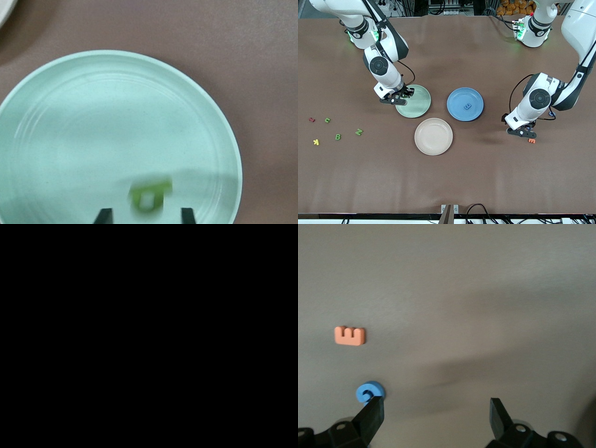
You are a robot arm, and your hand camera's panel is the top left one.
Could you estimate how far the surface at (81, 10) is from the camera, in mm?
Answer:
202 mm
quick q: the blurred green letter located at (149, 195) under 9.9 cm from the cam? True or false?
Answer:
false
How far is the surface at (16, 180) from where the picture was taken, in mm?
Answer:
213 mm
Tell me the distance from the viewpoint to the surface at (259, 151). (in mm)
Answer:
206 mm
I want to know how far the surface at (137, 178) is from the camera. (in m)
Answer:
0.213 m
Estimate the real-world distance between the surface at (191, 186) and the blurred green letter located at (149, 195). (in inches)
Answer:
1.4 in
